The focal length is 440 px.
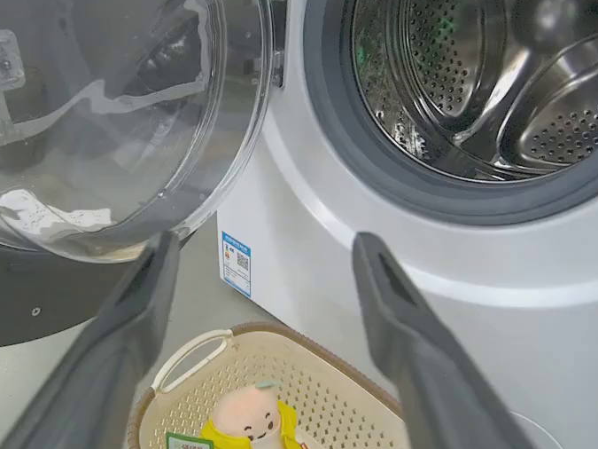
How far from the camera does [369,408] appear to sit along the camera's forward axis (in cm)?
49.2

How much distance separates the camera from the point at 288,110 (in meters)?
0.541

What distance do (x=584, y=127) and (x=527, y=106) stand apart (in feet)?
0.296

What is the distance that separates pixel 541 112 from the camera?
710mm

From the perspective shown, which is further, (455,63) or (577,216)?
(455,63)

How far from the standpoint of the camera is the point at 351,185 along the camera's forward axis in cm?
53.2

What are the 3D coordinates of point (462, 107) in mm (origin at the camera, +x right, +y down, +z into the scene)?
(282, -203, 784)

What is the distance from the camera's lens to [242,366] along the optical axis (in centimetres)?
55.2

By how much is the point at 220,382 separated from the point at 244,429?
104 millimetres

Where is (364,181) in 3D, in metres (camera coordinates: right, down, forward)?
(0.076, -0.051, 0.519)

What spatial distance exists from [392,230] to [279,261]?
0.194m

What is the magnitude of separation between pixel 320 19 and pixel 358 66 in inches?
3.12

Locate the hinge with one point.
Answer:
(276, 19)

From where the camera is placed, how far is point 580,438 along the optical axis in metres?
0.453

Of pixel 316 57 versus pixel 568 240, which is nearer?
pixel 568 240

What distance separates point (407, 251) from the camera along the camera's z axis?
51.4 cm

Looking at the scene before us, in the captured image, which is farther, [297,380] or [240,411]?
[297,380]

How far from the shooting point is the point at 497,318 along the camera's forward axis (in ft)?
1.493
